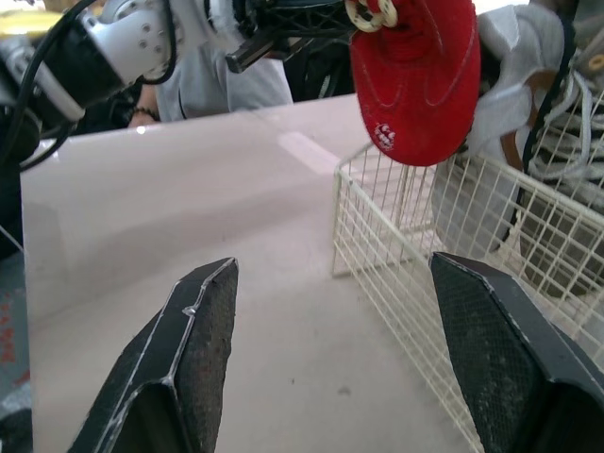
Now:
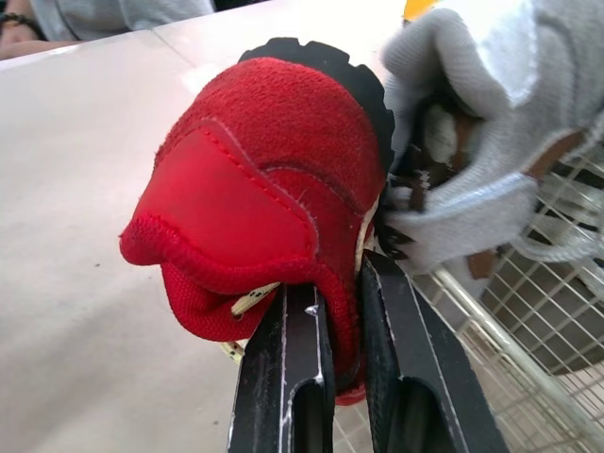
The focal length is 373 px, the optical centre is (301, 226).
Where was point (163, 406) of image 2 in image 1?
[273, 324]
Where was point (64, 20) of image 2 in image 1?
[182, 110]
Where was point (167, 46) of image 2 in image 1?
[263, 121]
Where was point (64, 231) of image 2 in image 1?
[196, 220]
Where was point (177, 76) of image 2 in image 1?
[272, 138]
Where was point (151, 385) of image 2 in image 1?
[263, 312]
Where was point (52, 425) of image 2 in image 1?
hidden
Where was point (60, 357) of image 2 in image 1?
hidden
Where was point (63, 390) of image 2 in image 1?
hidden
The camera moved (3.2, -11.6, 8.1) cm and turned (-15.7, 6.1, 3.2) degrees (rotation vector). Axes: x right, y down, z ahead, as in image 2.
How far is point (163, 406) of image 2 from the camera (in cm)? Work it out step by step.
Same point in image 1: (273, 324)
Lens distortion: small
Corrected for the turn = (273, 324) rotated by (15.7, -6.1, -3.2) degrees = (237, 223)
Parallax in y = 223 - 406 = -183 px
Pixels from centre = 223 - 226 = -3 px
Depth = (focal length * move down - pixels from centre * move ahead) / parallax = (373 * (-11.6) - (-3) * 8.1) / (-183) = (-4326.8 - (-24.3)) / (-183) = -4302.5 / (-183) = 23.5 cm
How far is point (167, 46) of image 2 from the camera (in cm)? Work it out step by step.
Same point in image 1: (263, 121)
Lens distortion: small
Corrected for the turn = (263, 121) rotated by (15.7, -6.1, -3.2) degrees = (205, -1)
Parallax in y = -1 - 46 = -47 px
Pixels from centre = -1 - 226 = -227 px
Depth = (focal length * move down - pixels from centre * move ahead) / parallax = (373 * (-11.6) - (-227) * 8.1) / (-47) = (-4326.8 - (-1838.7)) / (-47) = -2488.1 / (-47) = 52.9 cm
